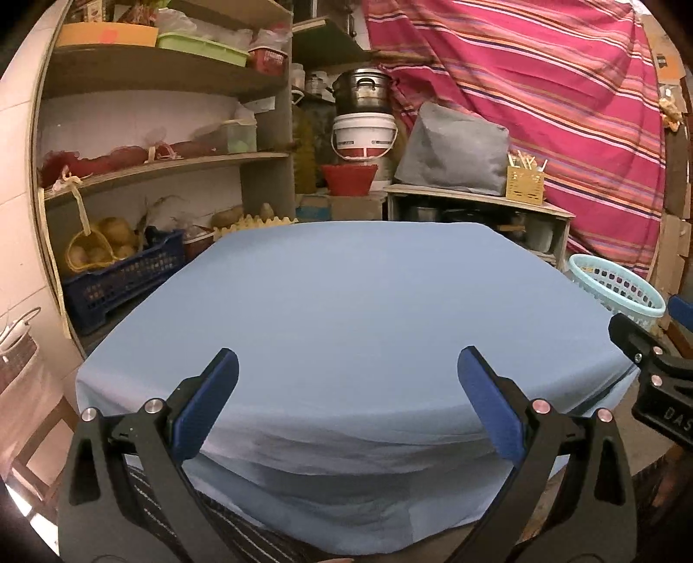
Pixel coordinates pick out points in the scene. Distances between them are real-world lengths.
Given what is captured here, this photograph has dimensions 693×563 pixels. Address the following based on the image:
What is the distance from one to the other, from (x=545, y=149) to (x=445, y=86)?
581 millimetres

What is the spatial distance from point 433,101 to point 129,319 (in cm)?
142.2

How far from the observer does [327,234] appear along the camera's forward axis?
601 millimetres

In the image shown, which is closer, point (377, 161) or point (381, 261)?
point (381, 261)

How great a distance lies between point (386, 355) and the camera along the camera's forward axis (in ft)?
0.79

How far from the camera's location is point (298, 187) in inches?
42.51

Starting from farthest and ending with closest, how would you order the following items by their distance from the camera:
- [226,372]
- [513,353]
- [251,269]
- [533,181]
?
[533,181] > [251,269] > [513,353] > [226,372]

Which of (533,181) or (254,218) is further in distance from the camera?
(254,218)

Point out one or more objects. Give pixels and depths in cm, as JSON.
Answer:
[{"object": "blue crate", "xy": [126, 273], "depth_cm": 43.1}, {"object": "light blue cloth", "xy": [347, 303], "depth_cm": 32.7}, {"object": "white bucket", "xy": [364, 134], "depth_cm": 107.2}]

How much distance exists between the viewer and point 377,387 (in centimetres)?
20.4

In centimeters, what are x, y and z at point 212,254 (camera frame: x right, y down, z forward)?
(-29.0, -4.7, 52.7)

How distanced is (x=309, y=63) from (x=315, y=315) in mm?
1460

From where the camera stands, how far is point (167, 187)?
0.71m

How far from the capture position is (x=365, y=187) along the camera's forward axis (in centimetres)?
101.0

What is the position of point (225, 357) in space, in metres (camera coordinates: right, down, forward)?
(-0.049, 0.032, 0.096)

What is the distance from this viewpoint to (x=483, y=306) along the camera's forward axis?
11.97 inches

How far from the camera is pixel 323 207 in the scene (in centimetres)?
98.6

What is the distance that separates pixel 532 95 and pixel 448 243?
112.0 centimetres
